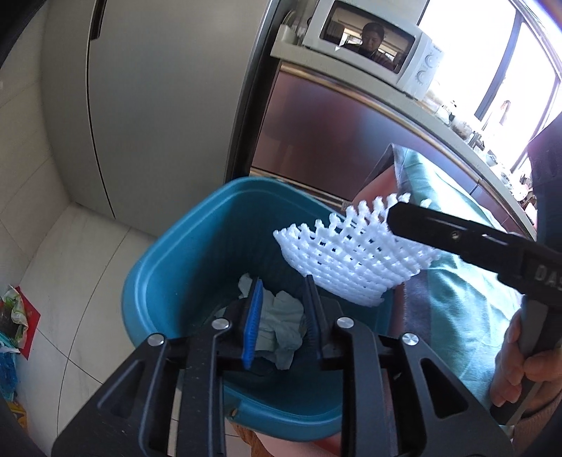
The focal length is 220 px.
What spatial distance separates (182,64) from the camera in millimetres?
323

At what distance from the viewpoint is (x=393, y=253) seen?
0.130 m

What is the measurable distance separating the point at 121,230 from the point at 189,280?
0.885 m

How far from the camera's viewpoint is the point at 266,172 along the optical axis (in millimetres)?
626

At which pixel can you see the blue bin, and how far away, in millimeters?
(169, 267), 153 millimeters

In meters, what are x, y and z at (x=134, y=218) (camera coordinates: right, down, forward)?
(-0.606, -0.037, 0.730)

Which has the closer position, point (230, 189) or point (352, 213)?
point (352, 213)

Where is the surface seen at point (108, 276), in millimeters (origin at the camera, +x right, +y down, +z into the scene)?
(-717, 200, 653)

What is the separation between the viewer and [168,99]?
15.18 inches

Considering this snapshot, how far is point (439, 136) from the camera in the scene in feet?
1.433

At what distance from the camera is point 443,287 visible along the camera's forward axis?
0.126 m

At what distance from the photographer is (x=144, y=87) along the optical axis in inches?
14.03

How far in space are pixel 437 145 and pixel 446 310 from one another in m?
0.544

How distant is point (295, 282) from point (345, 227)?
173mm

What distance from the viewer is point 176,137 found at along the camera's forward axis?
462 mm

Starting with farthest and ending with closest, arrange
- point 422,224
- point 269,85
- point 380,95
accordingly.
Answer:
point 269,85
point 380,95
point 422,224

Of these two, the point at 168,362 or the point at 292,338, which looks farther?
the point at 292,338

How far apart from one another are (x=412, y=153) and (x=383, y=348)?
369 mm

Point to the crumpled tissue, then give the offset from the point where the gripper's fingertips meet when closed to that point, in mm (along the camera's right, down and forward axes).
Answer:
[281,323], offset (-2, 97, 144)
